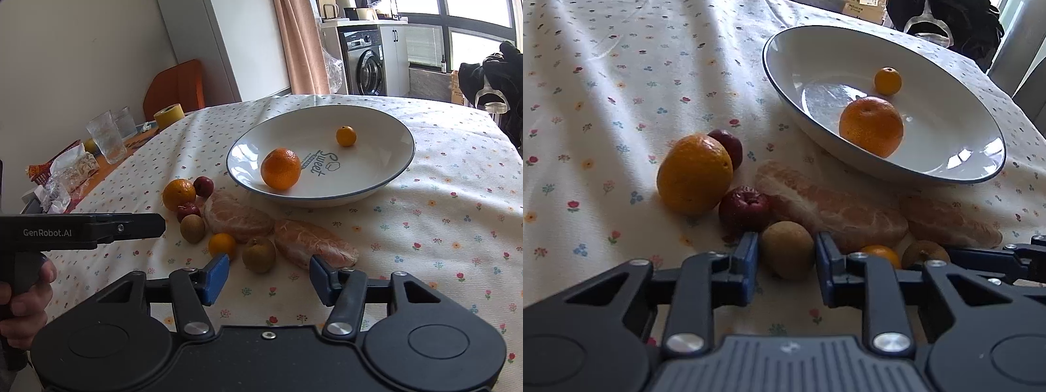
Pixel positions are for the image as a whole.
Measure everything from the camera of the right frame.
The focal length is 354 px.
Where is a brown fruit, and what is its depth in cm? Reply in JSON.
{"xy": [787, 248], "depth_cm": 15.5}
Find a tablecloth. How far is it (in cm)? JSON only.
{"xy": [556, 86], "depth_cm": 21.5}
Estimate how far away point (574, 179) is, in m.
0.17
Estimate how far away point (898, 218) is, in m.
0.19
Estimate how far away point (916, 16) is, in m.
1.12
